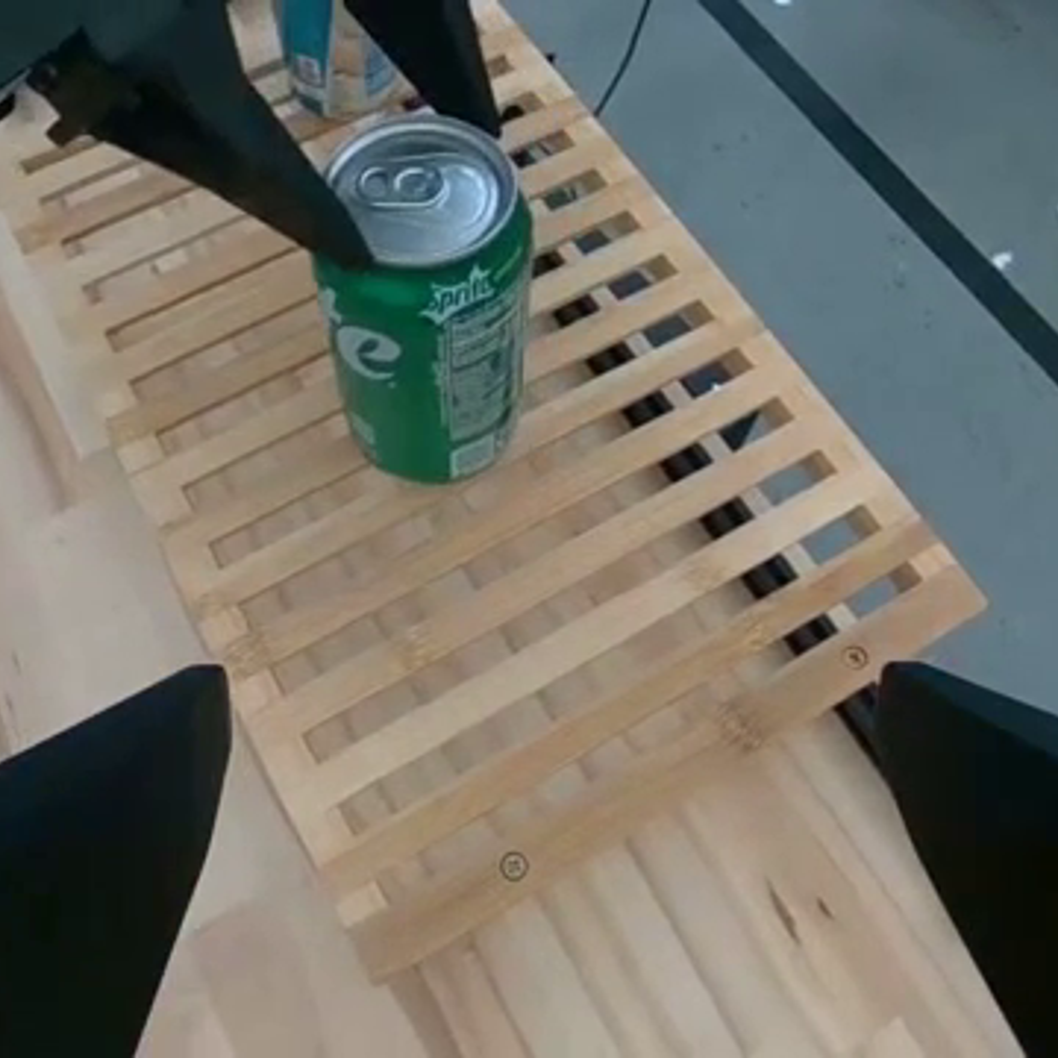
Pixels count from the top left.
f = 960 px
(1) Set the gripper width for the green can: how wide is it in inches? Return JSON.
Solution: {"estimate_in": 2.4}
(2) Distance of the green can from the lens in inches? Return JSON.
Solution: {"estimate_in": 10.4}
